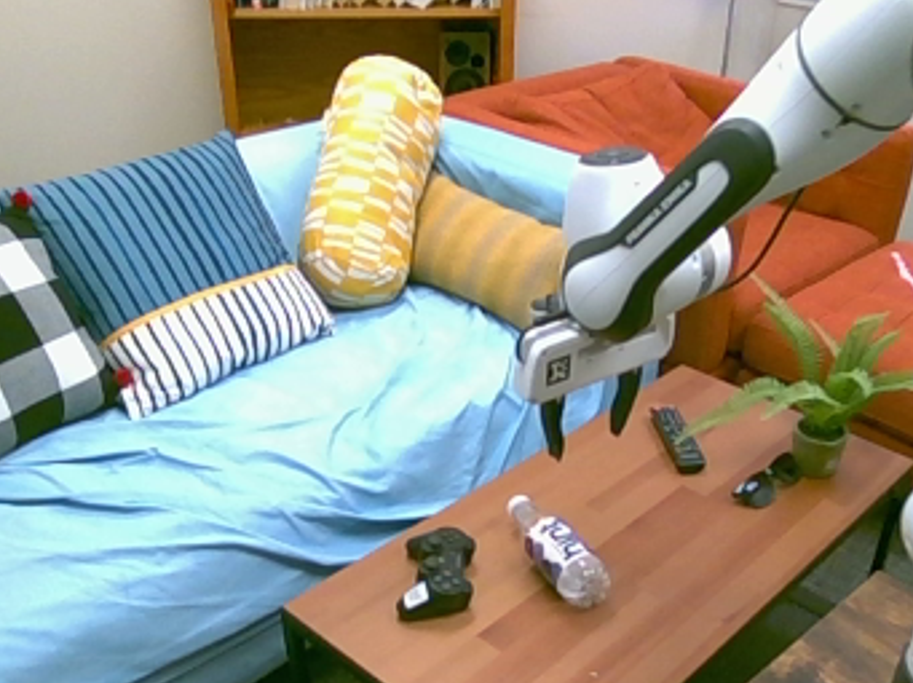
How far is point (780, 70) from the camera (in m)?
0.801
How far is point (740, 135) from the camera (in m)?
0.812
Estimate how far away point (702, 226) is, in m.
0.857
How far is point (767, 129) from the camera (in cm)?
80.9
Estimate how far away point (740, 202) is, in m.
0.836
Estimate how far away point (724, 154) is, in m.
0.821
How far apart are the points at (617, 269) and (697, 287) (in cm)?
10.8
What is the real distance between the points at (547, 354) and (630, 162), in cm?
20.9
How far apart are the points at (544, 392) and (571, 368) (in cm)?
3.9
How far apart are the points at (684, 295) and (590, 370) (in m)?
0.191
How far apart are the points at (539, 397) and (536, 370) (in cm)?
3.5
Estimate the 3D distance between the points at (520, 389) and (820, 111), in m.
0.440
